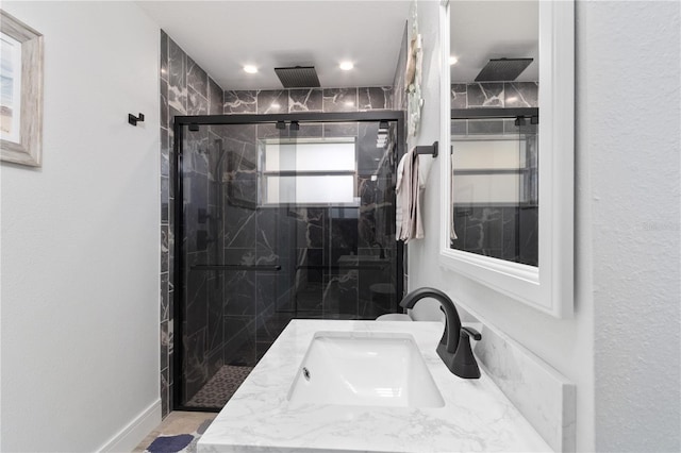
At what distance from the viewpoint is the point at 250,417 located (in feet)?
1.77

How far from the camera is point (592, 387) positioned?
16.3 inches

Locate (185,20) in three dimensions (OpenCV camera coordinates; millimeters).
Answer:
(-929, -1235, 1917)

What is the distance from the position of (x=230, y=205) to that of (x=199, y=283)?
568 mm

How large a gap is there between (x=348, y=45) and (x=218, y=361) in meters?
2.34

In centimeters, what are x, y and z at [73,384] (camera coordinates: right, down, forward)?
(-118, 70, 141)

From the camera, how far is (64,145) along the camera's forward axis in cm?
137

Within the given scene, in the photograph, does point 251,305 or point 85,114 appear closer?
point 85,114

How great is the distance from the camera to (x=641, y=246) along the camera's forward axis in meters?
0.39

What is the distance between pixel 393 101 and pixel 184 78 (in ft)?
5.39

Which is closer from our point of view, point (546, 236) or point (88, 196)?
point (546, 236)

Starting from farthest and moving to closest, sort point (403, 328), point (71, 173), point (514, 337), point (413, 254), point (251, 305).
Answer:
point (251, 305)
point (413, 254)
point (71, 173)
point (403, 328)
point (514, 337)

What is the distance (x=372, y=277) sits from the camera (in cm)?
210

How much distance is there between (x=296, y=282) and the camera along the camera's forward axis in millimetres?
2141

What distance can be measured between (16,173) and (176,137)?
3.53 feet

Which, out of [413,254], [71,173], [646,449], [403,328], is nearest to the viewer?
[646,449]

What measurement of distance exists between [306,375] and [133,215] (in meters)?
1.53

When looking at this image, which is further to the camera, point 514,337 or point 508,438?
point 514,337

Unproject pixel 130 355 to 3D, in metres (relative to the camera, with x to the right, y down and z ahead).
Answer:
(-1.16, 0.71, 1.76)

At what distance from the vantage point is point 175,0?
1739mm

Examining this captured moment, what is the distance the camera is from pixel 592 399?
416 millimetres

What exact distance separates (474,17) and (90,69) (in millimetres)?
1677

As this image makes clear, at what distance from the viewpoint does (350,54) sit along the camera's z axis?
2309 millimetres
